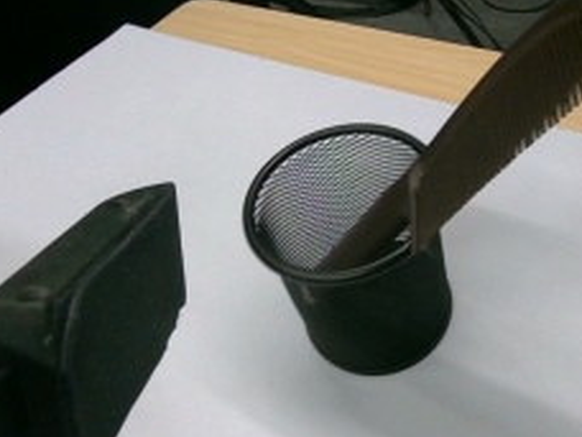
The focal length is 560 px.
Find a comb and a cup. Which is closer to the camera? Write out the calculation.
Comb: at (547, 72), depth ≈ 16.9 cm
Cup: at (373, 307), depth ≈ 24.0 cm
Comparison: 16.9 < 24.0
Answer: comb
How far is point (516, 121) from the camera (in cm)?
17.4
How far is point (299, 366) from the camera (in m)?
0.30
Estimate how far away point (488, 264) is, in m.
0.32
